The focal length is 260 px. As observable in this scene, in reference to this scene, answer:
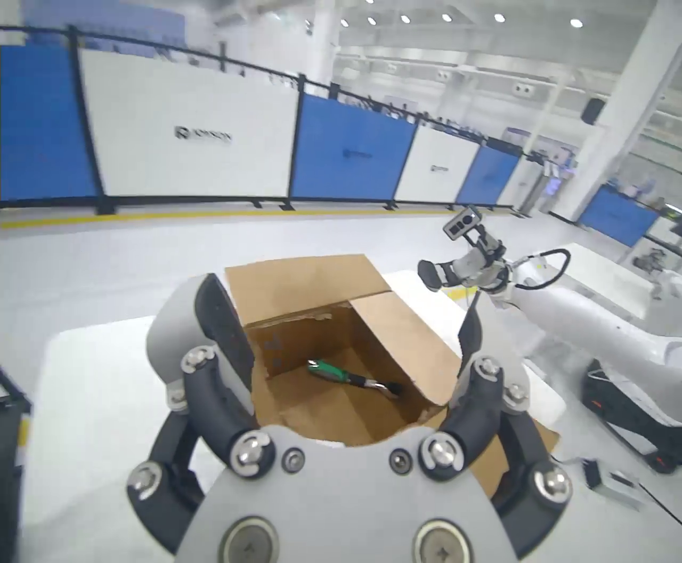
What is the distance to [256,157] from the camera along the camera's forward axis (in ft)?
7.184

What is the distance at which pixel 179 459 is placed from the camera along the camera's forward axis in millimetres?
69

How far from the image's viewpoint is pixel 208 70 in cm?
167.8

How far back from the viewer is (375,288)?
0.520 metres

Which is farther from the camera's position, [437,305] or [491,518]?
[437,305]

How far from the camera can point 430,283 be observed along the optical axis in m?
0.417

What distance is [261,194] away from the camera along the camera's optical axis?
7.952 feet

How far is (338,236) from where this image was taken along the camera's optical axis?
2.439 metres

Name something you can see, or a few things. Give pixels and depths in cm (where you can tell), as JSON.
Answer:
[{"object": "cable", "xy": [660, 505]}, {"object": "box", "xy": [309, 282], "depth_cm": 46.5}]

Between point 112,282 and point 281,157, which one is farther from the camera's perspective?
point 281,157

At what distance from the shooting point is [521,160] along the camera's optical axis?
3.964 m

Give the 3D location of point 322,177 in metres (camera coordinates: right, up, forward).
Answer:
(-0.272, 1.082, 2.632)

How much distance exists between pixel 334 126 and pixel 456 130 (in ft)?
5.464

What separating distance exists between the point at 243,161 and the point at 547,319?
240.3 centimetres

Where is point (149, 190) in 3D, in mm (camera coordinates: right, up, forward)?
(-1571, 717, 1937)

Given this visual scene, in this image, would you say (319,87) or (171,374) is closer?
(171,374)

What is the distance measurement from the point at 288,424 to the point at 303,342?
0.456 ft

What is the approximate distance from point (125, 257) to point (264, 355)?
5.594 ft
